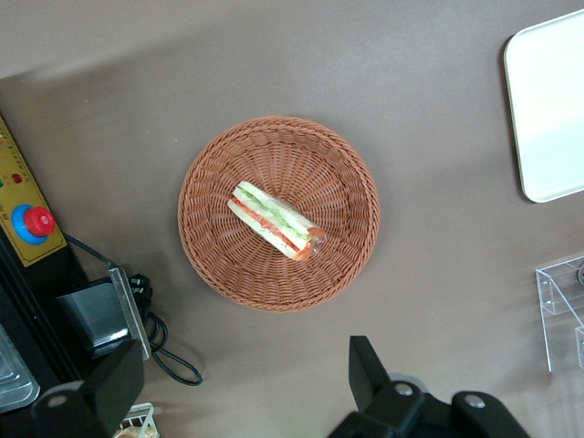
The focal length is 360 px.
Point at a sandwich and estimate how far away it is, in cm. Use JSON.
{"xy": [276, 222], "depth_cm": 47.2}
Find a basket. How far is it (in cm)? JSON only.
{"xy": [211, 256], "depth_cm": 54.7}
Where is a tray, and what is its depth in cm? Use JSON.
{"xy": [552, 119], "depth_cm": 54.1}
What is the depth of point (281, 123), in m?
0.48
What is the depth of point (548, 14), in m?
0.51
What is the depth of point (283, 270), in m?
0.58
